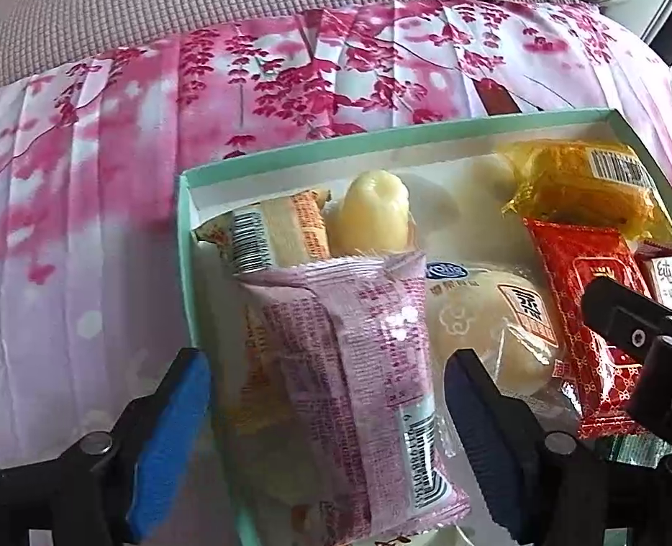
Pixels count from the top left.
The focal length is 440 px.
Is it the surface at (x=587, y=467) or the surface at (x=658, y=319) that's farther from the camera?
surface at (x=658, y=319)
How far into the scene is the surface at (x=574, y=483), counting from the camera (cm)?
6.7
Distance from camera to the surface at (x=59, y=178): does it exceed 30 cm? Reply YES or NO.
NO
